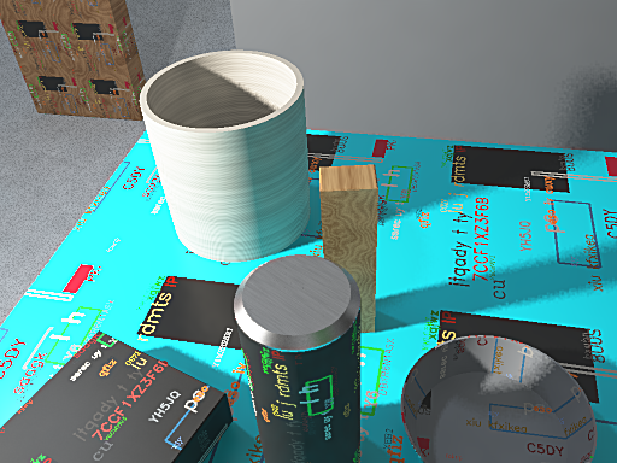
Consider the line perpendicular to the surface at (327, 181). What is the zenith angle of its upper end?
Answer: approx. 2 degrees
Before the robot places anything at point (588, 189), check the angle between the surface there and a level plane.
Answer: approx. 0 degrees
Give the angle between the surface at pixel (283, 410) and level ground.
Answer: approx. 90 degrees
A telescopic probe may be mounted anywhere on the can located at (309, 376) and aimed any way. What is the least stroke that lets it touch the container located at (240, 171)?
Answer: approx. 5.3 in
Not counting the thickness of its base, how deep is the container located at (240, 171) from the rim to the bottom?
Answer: approx. 4.2 in
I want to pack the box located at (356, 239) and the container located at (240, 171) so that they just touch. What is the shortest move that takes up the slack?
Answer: approx. 2.6 in
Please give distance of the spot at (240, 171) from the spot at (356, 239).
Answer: approx. 4.0 in
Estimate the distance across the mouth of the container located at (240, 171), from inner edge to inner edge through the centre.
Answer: approx. 4.1 in
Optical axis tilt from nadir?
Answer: approx. 48 degrees
